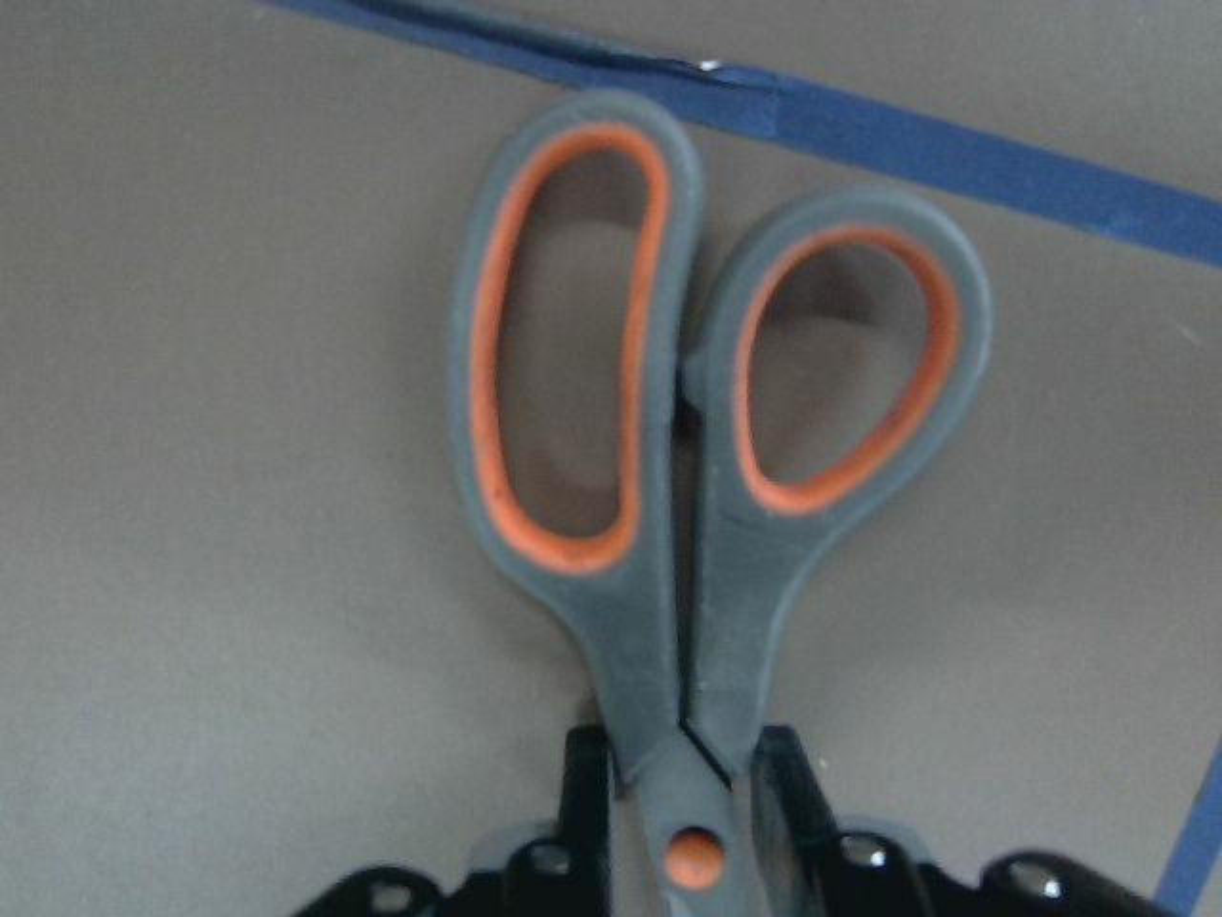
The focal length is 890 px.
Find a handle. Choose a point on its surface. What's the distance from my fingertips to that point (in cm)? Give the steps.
Where the fingertips would meet: at (680, 780), depth ~ 16.0 cm
Handle: at (608, 581), depth ~ 13.5 cm
Forward = object depth - fingertip depth = 13.5 - 16.0 = -2.5 cm
Right of the fingertips ~ -1.3 cm
Down from the fingertips ~ -3.9 cm
Total distance = sqrt(forward**2 + right**2 + down**2) = sqrt((-2.5)**2 + (-1.3)**2 + (-3.9)**2) = 4.8 cm
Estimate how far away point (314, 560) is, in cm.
14.3
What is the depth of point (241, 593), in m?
0.14
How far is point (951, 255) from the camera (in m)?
0.13
